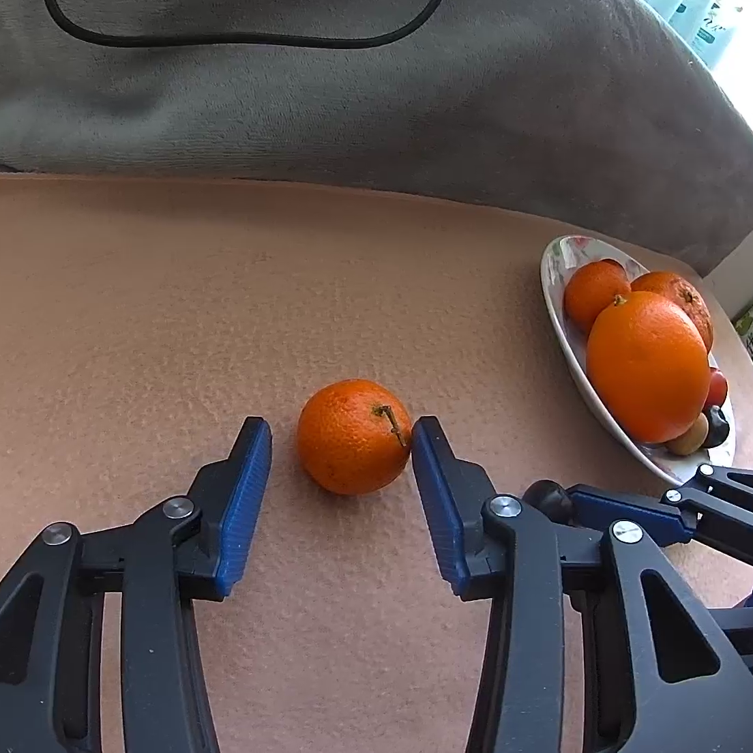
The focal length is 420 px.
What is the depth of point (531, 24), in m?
0.143
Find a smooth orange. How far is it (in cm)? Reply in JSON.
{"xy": [351, 427], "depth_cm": 11.5}
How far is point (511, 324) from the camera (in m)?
0.207
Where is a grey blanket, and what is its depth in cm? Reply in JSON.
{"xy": [541, 92], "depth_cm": 16.9}
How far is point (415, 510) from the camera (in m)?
0.133
